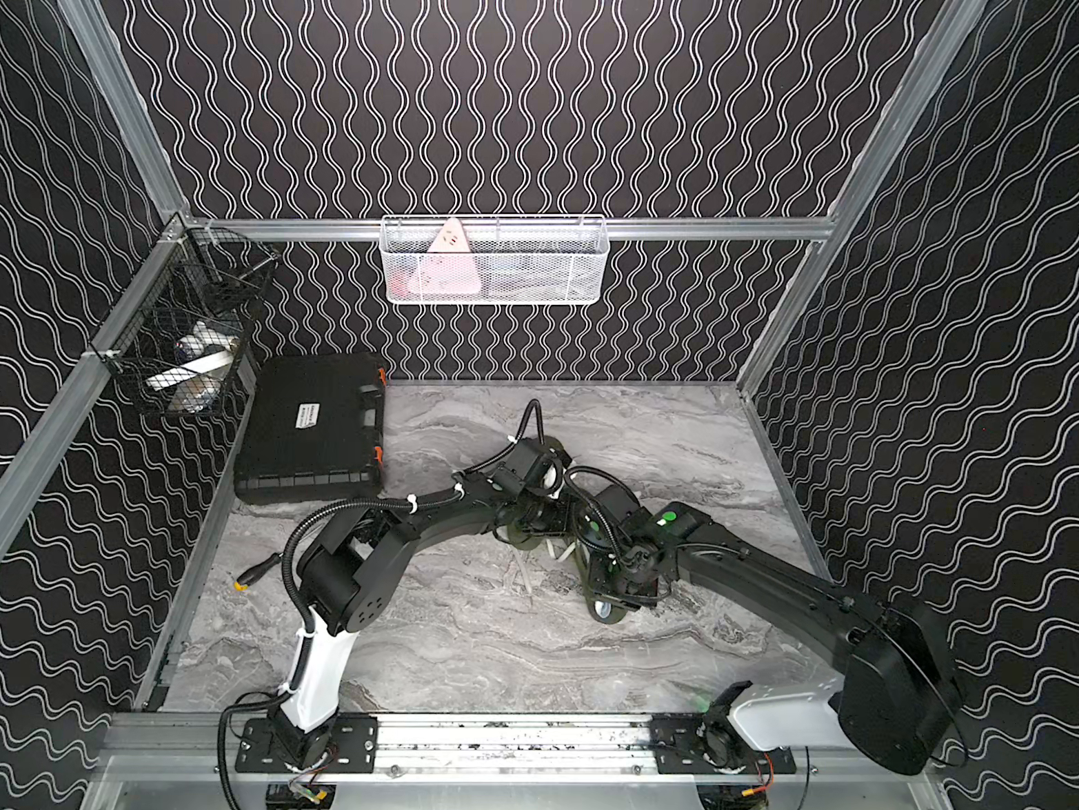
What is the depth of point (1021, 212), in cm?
62.1
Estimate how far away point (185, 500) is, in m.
0.978
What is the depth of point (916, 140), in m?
0.794
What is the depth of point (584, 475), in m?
0.834
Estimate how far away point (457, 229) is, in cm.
90.1
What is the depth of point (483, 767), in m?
0.751
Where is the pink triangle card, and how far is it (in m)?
(432, 273), 0.897 m
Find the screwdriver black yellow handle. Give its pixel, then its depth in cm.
(251, 573), 91.5 cm
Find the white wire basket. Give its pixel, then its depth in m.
(531, 267), 0.966 m
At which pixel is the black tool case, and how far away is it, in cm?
(314, 428), 105.4 cm
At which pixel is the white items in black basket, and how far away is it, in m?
(203, 357), 0.761 m
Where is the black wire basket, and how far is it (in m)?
(180, 340), 0.856 m
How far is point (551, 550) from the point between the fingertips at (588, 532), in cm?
9.0
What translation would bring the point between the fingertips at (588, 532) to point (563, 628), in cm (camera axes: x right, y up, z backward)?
-4.7, -15.8, 2.3
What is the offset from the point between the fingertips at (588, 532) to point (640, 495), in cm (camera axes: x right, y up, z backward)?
13.6, 4.8, -14.4
